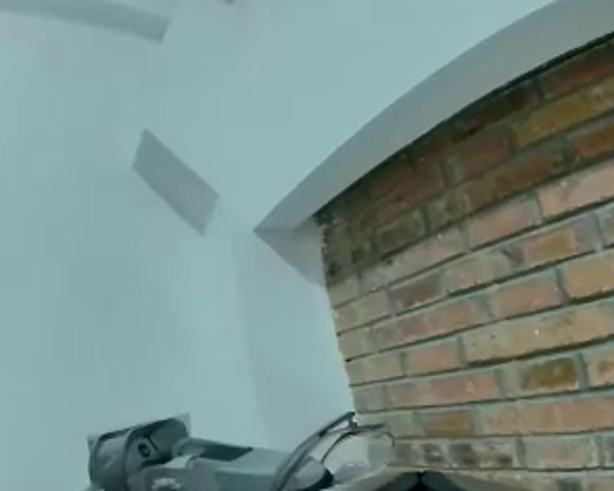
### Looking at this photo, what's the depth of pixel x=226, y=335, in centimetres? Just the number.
64

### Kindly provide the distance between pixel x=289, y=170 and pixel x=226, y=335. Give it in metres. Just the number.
0.33

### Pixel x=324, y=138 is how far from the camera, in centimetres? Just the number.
51

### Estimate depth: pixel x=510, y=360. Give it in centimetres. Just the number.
35

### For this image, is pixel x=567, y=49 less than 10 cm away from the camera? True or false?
false

